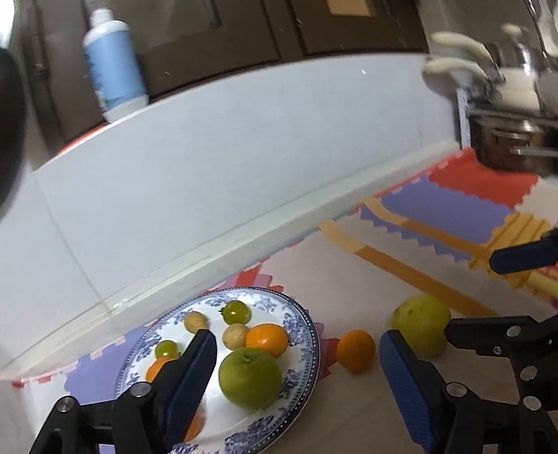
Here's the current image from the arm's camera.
Out of the large yellow-green fruit located at column 420, row 324 and the blue-patterned white plate located at column 301, row 348, which is closer in?
large yellow-green fruit
Out of the point at column 492, row 185 and the big green fruit located at column 250, row 378, which is closer in?
big green fruit located at column 250, row 378
Out of the point at column 216, row 24 and the point at column 537, row 325, which is closer in?
point at column 537, row 325
Out of the point at column 123, row 135 and the point at column 285, row 42, which is closer in?
point at column 123, row 135
Out of the point at column 483, row 124 and the point at column 171, row 370, which is closer in?
point at column 171, row 370
